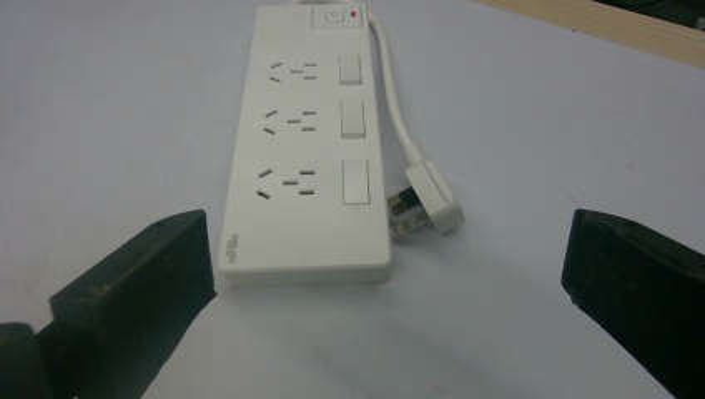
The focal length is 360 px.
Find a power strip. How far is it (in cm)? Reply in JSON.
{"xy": [306, 220], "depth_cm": 18.7}
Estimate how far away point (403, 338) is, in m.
0.18
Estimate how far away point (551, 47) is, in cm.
28.7
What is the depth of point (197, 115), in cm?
25.6
